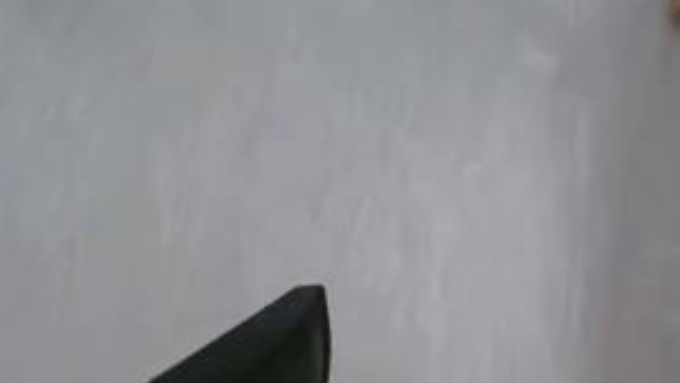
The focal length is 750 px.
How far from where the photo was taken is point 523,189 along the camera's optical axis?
1.440 feet

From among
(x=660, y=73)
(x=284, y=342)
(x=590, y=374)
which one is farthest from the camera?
(x=660, y=73)

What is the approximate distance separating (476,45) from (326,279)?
172 millimetres

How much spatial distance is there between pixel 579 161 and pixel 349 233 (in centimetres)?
14.4

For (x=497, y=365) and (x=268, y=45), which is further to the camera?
(x=268, y=45)

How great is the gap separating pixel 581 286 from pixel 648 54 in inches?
6.18

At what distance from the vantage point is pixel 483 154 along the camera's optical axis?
1.462ft

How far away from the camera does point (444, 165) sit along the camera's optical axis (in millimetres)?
445

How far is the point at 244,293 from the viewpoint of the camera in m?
0.43

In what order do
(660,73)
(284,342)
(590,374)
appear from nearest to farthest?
(284,342) → (590,374) → (660,73)

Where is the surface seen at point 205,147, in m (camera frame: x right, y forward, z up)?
(-0.076, 0.455, 0.025)

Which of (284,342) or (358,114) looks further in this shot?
(358,114)

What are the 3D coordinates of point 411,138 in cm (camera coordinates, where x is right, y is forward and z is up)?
(4.4, 45.0, 3.2)

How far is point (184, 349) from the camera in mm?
425

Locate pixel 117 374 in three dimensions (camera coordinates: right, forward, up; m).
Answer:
(-0.117, 0.423, -0.098)

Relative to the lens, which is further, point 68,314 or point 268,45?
point 268,45

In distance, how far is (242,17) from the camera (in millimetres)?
477

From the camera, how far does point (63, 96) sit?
1.535 feet

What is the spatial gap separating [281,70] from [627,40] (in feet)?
0.71

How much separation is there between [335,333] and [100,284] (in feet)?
0.43

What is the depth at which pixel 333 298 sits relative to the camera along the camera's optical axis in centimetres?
42.8

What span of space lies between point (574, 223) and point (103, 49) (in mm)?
298

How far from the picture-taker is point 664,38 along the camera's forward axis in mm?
461
